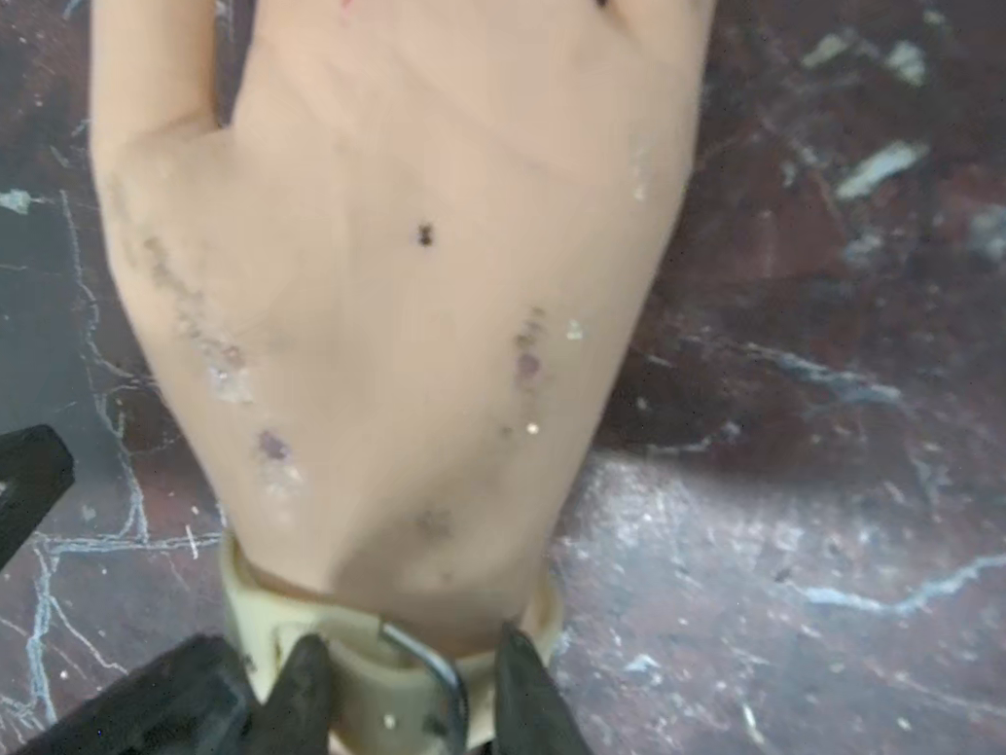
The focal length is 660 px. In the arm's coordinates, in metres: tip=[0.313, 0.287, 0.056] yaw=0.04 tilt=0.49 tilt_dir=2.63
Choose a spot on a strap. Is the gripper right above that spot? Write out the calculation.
Strap: at (388, 693)
Where the gripper would land: (413, 667)
Gap right in the picture ≈ -0.002 m
Gap up in the picture ≈ -0.003 m
Picture right, in the arm's axes = (cos(yaw), sin(yaw)) = (cos(0.04), sin(0.04)) = (0.999, 0.040)
Picture up, in the arm's axes = (-sin(yaw), cos(yaw)) = (-0.040, 0.999)
Move = gap right × picture right + gap up × picture up = -0.002 × (0.999, 0.040) + (-0.003) × (-0.040, 0.999) = (-0.002, -0.003) m
Target = tip + move = (0.313, 0.287) + (-0.002, -0.003) = (0.311, 0.284) m
Length of the move = √((-0.002)² + (-0.003)²) = 0.004 m
Lined up (within 0.02 m)? 0.004 < 0.02, so yes
